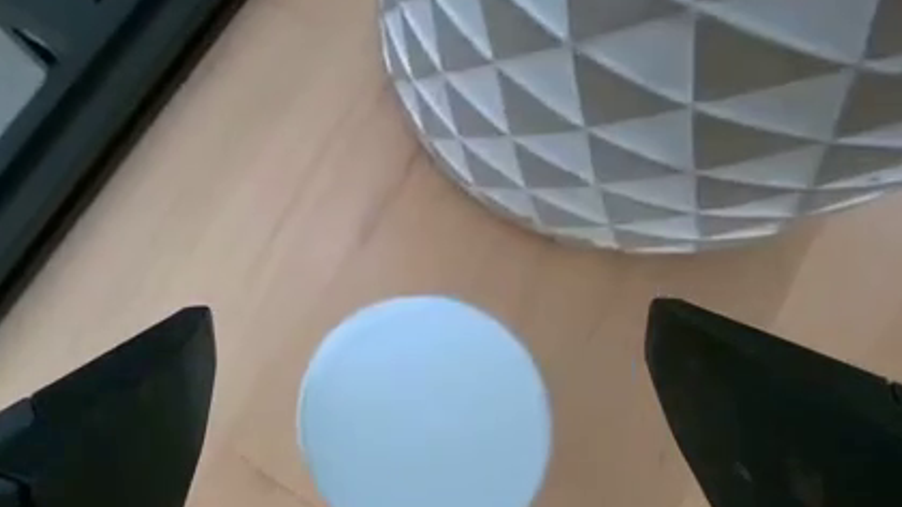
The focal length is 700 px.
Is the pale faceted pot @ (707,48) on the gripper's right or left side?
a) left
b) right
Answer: b
